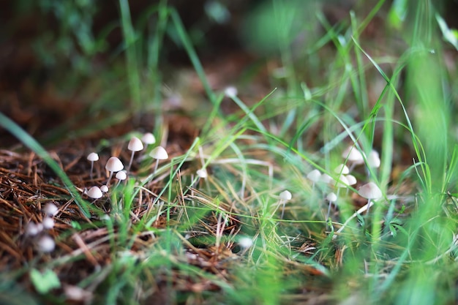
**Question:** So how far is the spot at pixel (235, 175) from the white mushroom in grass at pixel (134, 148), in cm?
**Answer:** 9.0cm.

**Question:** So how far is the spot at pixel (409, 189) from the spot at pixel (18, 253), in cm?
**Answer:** 29.9cm.

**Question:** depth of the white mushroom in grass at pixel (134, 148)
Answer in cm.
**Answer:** 44.4cm.

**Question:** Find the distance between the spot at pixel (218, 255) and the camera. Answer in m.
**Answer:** 0.395m.

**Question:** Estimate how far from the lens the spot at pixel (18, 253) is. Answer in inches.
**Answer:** 14.5in.

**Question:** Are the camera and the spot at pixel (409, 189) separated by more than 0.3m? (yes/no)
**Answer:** Yes.

